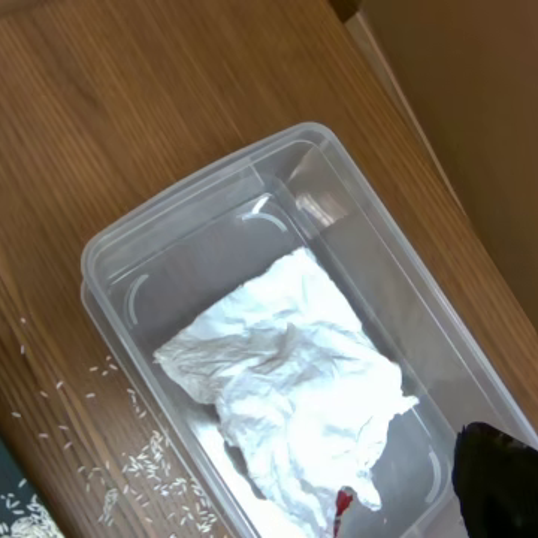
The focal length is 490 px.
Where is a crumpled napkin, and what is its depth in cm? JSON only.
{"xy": [292, 375], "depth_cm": 33.3}
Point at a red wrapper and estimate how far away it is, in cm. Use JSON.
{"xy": [344, 505], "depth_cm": 33.8}
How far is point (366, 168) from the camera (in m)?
0.452
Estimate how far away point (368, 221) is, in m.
0.332
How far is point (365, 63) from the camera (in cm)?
47.7
